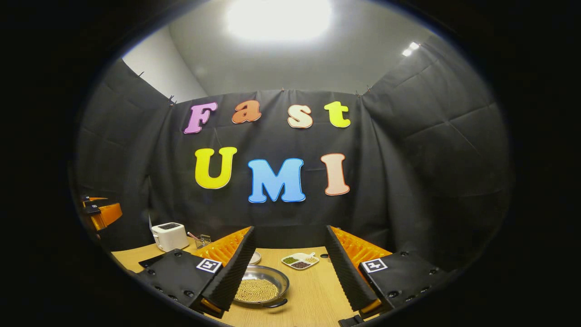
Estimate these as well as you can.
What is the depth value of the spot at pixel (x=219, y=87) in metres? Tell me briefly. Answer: 2.137 m.
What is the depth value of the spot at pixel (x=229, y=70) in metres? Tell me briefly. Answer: 1.771 m.
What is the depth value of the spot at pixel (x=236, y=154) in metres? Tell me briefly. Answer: 0.938 m.
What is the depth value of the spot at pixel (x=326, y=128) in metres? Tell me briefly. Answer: 1.013 m.
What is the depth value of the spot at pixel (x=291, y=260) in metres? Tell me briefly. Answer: 0.591 m.
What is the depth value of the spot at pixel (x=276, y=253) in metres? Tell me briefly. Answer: 0.707 m.
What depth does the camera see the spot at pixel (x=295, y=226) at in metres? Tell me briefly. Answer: Close to 0.846 m.
